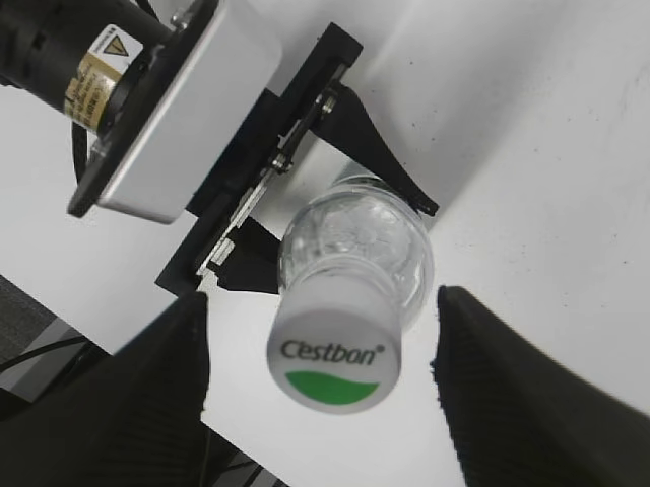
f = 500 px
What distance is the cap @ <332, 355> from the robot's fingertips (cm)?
Approx. 1.0 cm.
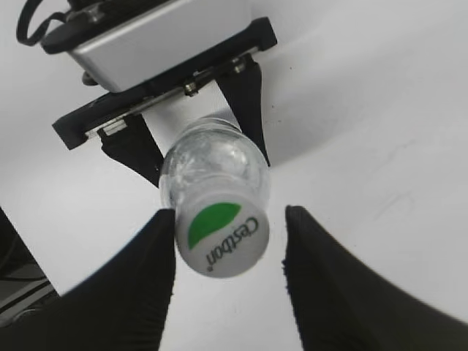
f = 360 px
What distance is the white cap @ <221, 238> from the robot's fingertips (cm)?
Approx. 0.7 cm.
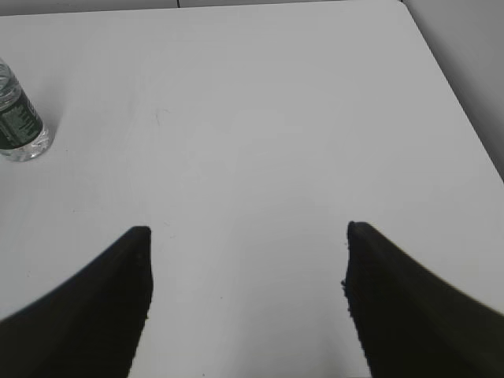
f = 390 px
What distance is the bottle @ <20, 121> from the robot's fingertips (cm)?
Approx. 37.9 cm.
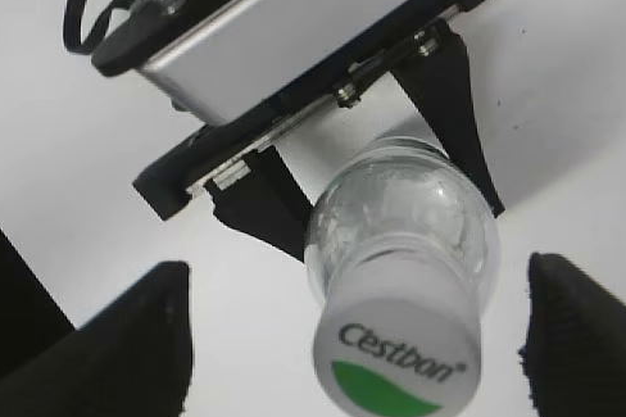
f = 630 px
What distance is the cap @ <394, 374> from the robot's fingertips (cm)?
Approx. 1.4 cm.
